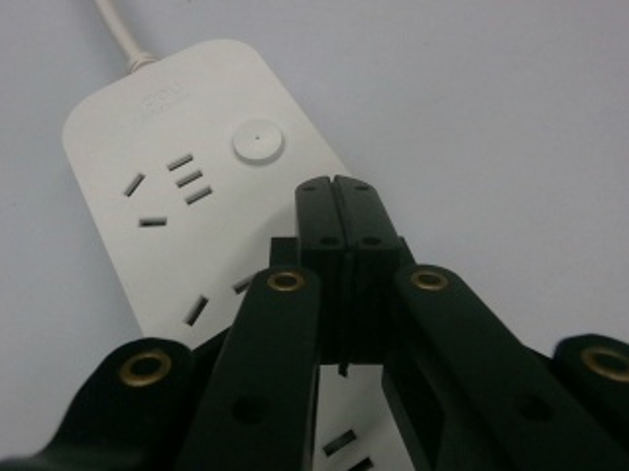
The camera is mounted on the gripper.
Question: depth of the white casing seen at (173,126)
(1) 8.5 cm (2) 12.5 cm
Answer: (2) 12.5 cm

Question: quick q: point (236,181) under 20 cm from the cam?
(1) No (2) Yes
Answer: (2) Yes

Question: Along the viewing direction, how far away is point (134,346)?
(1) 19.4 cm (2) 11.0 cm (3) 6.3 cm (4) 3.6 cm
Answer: (3) 6.3 cm

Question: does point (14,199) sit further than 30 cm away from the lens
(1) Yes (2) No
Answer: (2) No

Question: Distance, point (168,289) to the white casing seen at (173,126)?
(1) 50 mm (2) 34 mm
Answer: (1) 50 mm

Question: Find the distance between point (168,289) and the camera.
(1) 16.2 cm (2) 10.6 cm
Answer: (2) 10.6 cm

